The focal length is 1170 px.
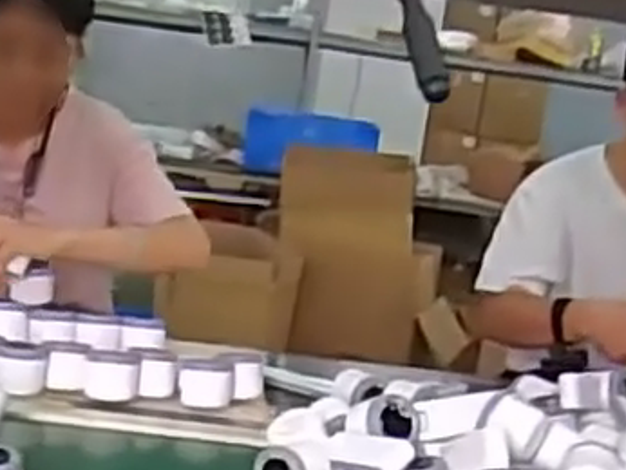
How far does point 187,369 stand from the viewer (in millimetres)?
1347

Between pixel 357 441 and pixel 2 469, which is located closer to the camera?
pixel 2 469

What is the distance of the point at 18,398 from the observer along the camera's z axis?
49.42 inches

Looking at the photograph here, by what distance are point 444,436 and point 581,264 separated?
84.0 centimetres

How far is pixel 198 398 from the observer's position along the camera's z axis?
53.06 inches

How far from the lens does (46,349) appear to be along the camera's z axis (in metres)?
1.305

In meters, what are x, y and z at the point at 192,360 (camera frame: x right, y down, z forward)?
(-0.140, 0.146, 1.350)

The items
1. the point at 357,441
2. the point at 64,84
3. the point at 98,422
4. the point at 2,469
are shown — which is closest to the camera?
the point at 2,469

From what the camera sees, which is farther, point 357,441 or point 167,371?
point 167,371

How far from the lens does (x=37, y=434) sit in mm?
1299

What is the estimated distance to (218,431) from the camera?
4.414 feet

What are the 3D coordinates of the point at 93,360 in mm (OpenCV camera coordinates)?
(-248, 141, 1309)

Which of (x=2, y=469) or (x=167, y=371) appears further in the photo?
(x=167, y=371)

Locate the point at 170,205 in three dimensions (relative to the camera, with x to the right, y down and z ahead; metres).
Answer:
(-0.216, -0.045, 1.781)

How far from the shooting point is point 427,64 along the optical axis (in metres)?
0.511

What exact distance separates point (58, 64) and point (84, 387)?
56.2 cm

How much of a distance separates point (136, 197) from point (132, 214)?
2.5 cm

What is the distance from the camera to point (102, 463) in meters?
1.323

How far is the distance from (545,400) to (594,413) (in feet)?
0.208

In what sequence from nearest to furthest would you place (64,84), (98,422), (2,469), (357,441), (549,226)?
(2,469) < (357,441) < (98,422) < (64,84) < (549,226)

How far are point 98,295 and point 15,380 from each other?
0.564 metres

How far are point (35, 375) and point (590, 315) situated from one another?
83.3 centimetres

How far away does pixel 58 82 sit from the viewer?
1.692 m
